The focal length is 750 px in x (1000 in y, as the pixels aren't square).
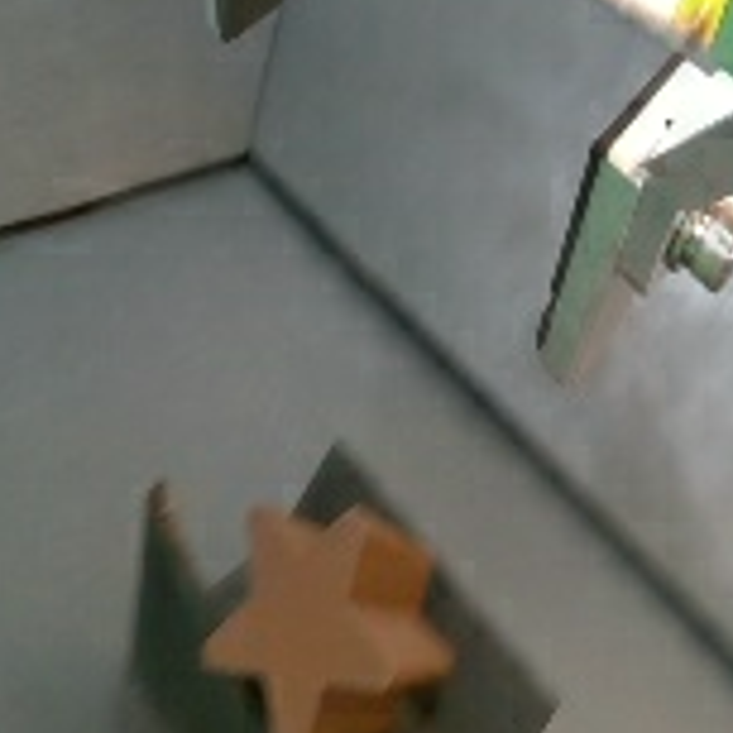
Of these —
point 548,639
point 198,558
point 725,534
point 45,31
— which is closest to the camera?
point 198,558

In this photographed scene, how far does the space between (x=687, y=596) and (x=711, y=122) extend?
0.33 metres

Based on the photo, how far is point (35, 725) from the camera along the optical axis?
0.864ft

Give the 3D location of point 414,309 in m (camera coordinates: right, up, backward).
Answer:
(0.028, 0.026, -0.452)

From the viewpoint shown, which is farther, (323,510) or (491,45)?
(491,45)

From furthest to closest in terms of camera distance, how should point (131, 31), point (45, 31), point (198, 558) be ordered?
point (131, 31) → point (45, 31) → point (198, 558)

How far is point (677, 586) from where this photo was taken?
0.38m

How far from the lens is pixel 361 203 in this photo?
47.9 cm

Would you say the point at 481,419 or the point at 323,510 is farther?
the point at 481,419

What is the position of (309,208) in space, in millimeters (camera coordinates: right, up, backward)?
(-38, 78, -490)

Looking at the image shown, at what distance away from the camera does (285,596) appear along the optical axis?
0.680 feet

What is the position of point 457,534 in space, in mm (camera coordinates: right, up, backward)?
(44, -61, -374)

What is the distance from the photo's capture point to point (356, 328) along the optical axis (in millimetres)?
448

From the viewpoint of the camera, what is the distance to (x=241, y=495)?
350 mm

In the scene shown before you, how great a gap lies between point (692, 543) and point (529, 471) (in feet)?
0.28

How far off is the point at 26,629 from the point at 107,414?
0.304 ft

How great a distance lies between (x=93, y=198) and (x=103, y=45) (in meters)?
0.07

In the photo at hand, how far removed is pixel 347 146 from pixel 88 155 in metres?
0.16

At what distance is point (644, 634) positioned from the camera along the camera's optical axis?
37.0 centimetres

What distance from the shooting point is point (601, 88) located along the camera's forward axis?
44.9 centimetres

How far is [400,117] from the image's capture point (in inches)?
19.09

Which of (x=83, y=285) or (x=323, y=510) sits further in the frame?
(x=83, y=285)

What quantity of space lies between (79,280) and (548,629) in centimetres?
27.6
